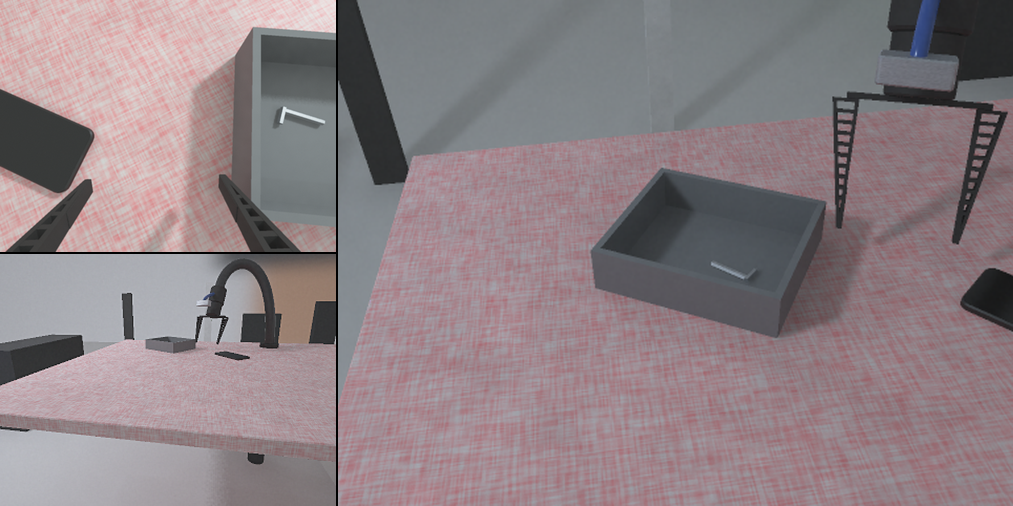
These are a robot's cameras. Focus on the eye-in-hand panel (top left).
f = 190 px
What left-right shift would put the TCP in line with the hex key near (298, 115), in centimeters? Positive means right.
+14.4
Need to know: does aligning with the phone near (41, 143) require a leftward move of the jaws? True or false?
True.
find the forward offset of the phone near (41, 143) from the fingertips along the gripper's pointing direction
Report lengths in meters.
0.043
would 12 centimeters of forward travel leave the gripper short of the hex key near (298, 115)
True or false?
False.
